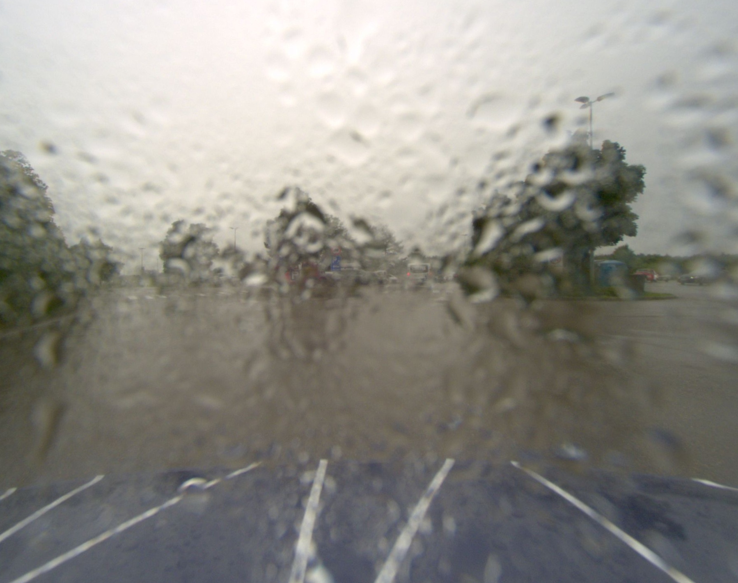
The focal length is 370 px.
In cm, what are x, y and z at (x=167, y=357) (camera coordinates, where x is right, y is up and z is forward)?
(-400, -130, 700)

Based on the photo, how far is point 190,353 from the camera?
737cm

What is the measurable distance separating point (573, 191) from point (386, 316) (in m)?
10.1

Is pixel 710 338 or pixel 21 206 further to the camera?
pixel 21 206

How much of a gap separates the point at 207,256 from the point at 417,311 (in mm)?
30592

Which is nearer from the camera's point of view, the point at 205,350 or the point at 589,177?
the point at 205,350

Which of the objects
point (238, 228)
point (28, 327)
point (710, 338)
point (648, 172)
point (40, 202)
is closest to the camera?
point (710, 338)

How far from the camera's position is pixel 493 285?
22.3 m

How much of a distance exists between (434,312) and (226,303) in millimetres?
10392

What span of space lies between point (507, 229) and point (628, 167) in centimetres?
1062

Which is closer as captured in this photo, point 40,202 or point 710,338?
point 710,338

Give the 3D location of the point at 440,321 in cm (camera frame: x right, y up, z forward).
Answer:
(209, -90, 1187)

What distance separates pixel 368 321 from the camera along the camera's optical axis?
1186 cm

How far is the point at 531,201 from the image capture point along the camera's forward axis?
726 inches

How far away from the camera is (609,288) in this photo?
2115 centimetres

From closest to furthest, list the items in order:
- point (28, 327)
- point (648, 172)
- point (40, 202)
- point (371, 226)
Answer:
point (28, 327), point (648, 172), point (40, 202), point (371, 226)

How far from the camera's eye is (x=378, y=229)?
78.3 metres

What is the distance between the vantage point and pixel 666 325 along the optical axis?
1072 cm

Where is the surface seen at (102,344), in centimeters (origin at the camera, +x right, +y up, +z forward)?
(-626, -125, 812)

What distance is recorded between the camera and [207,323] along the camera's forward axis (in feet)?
37.4

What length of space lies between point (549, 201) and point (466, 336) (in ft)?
44.5

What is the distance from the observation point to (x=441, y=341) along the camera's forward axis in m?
8.67

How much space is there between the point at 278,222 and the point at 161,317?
10853 millimetres
